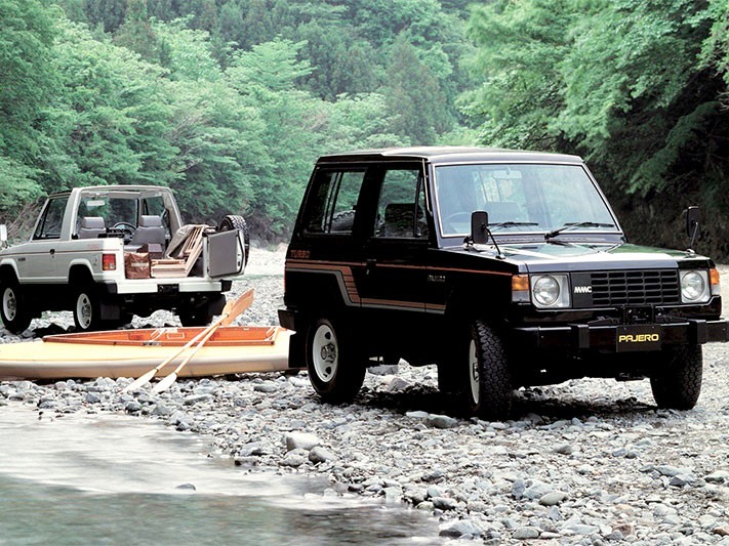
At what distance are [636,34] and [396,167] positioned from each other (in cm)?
2092

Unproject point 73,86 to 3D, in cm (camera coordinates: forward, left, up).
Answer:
(6881, 1393, 893)

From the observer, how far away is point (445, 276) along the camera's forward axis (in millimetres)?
11034

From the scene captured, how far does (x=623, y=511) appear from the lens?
27.2ft

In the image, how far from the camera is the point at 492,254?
422 inches

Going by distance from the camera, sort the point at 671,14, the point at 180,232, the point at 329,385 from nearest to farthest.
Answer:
the point at 329,385 < the point at 180,232 < the point at 671,14

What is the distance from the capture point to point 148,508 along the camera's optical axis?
29.3ft

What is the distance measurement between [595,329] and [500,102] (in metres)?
31.5

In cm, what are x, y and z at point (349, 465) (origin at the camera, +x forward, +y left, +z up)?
(997, 11, -134)

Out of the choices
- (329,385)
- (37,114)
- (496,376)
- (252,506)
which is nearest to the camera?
(252,506)

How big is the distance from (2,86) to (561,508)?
2102 inches

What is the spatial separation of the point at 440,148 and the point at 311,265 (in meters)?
1.55

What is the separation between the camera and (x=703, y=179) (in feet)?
116

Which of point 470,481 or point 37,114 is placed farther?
point 37,114

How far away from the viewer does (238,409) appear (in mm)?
13011

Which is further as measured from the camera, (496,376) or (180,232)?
(180,232)

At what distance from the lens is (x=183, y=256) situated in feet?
66.2

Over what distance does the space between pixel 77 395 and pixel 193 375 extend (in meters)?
1.26

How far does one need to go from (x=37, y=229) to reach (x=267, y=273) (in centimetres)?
3121

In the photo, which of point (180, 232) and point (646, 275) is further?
point (180, 232)

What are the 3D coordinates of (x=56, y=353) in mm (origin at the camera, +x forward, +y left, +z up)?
(14998, 3208, -845)

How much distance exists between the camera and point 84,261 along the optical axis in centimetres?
1924

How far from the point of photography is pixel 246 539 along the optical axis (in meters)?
8.12
